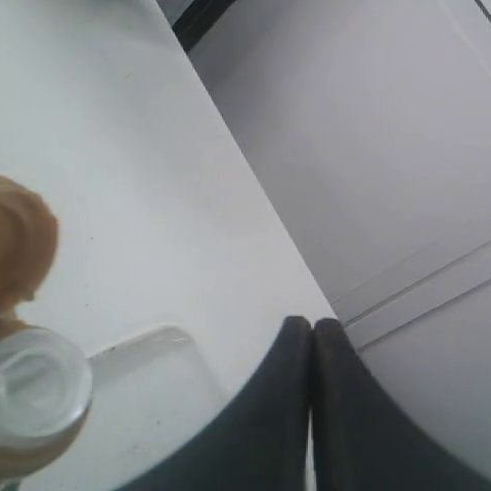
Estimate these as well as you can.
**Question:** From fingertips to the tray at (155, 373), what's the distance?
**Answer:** ~35.6 centimetres

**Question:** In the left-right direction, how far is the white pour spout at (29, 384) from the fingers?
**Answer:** left 7.1 centimetres

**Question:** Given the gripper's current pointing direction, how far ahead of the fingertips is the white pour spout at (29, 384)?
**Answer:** ~0.6 centimetres

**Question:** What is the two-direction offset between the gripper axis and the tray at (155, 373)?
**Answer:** left 13.1 centimetres / down 20.2 centimetres

